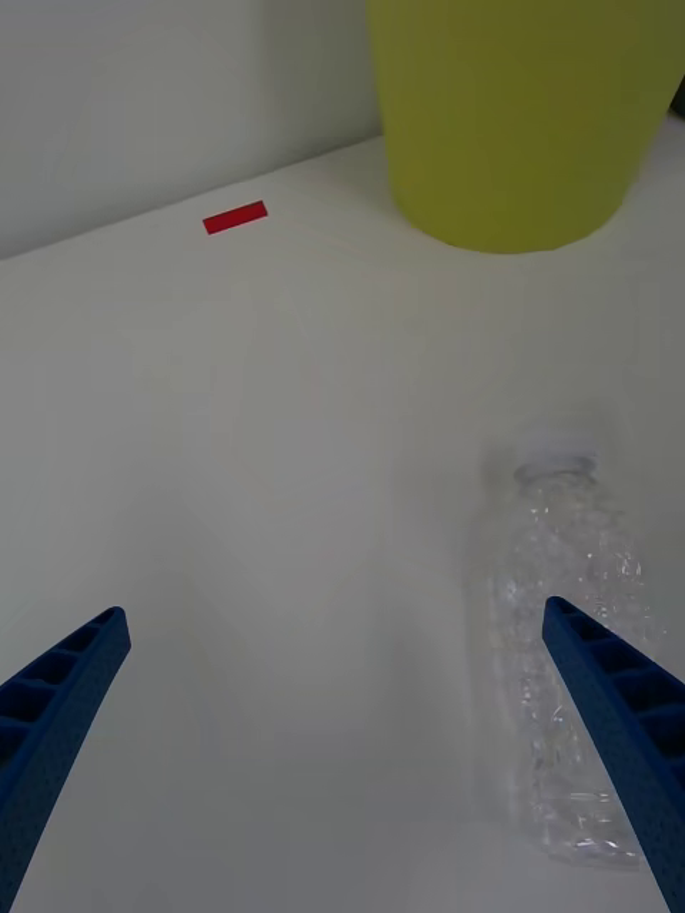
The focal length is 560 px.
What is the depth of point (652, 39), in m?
0.25
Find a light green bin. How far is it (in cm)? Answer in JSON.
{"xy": [521, 130], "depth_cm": 28.1}
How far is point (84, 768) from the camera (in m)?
0.23
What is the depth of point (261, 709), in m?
0.24
